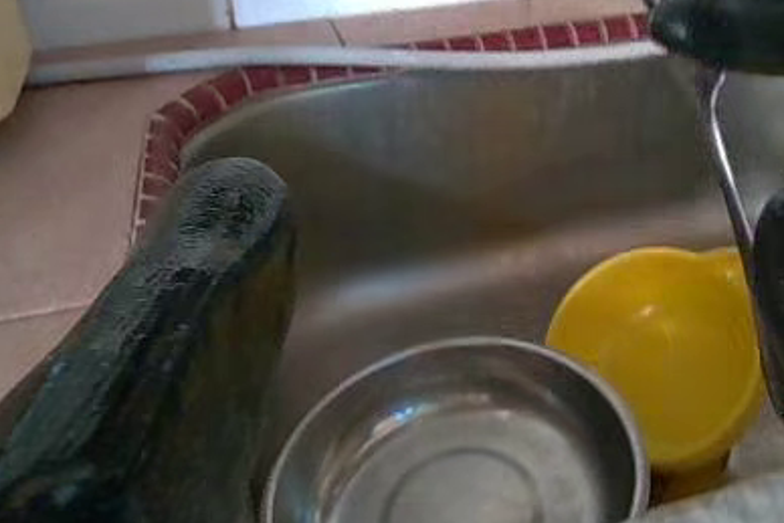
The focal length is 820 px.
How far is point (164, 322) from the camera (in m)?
0.067
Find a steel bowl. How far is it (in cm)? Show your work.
Pixel: (461, 455)
Edges: (263, 508), (628, 408)
Span in pixels = sqrt((628 - 263)^2 + (508 - 408)^2) = 378 px
True span ≈ 16.4 cm
Depth = focal length * true span / span in pixels = 820 * 16.4 / 378 = 35.6 cm
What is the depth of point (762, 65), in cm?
23.6
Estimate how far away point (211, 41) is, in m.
0.473
